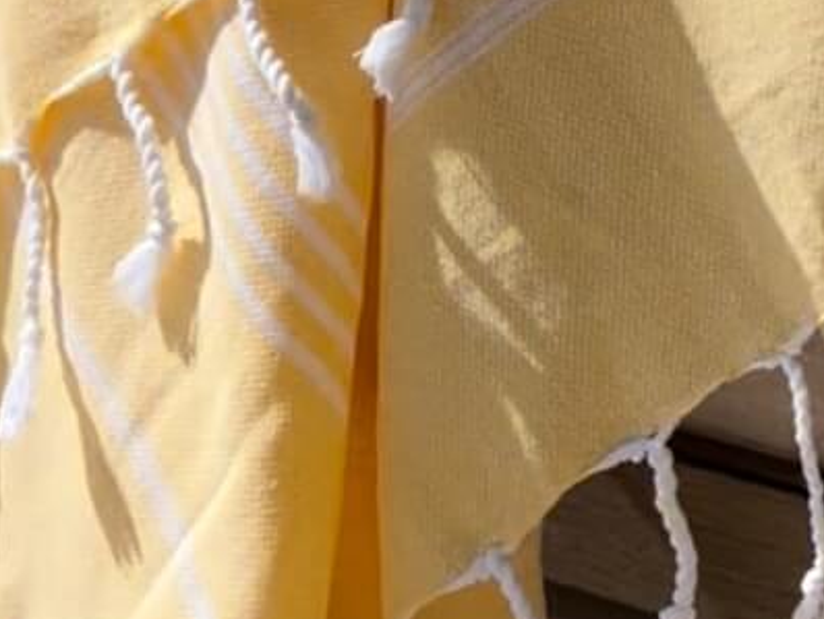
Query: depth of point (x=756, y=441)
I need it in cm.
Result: 125.2cm.
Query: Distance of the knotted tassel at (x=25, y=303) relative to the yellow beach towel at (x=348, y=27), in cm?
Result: 14.5cm.
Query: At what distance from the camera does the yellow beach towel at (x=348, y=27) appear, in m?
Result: 1.182m.
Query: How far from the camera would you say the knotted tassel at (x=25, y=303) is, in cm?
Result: 125.6cm.
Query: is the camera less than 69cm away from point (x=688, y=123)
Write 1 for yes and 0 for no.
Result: 0
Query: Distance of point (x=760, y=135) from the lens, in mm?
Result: 1123mm.
